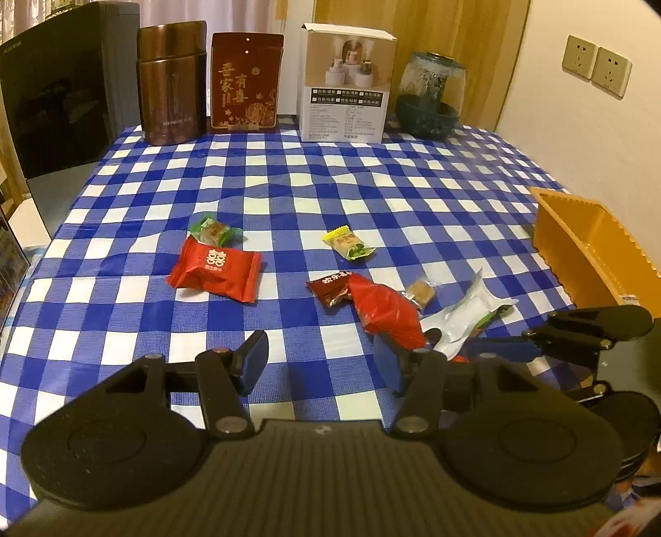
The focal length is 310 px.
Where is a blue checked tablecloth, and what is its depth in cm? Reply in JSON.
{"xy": [289, 174], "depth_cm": 37.8}
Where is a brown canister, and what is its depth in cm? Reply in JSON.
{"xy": [172, 83], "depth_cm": 35.6}
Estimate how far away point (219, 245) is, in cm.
26.3
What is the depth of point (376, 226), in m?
0.321
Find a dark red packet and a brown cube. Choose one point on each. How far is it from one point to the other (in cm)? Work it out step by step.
Dark red packet: pixel (331, 289), depth ≈ 23.5 cm
Brown cube: pixel (419, 292), depth ≈ 24.8 cm
Offset in the image plane ≈ 7.5 cm
Depth offset = 24.8 - 23.5 = 1.3 cm
Distance = √(offset in the image plane² + depth offset²) = √(7.5² + 1.3²) = 7.6 cm
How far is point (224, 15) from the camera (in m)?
0.926
